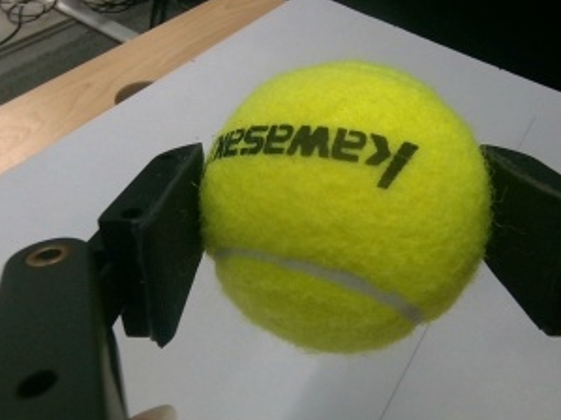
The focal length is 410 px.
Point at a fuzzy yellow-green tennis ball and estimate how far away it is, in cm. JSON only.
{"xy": [346, 203], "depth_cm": 7.8}
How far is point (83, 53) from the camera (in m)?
1.537
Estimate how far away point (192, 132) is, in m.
0.331
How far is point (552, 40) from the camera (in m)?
0.833
